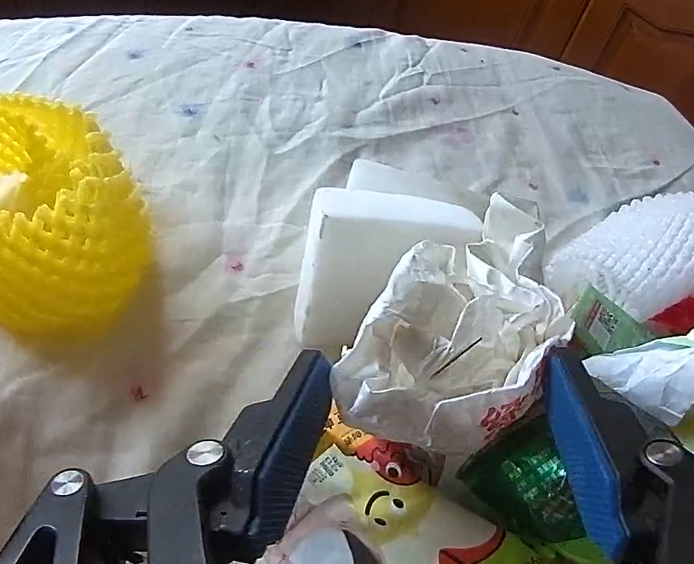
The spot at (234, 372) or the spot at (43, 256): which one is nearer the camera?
the spot at (43, 256)
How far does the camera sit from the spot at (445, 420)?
0.109 m
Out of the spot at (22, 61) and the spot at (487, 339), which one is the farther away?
the spot at (22, 61)
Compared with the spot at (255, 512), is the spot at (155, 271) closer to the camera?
no
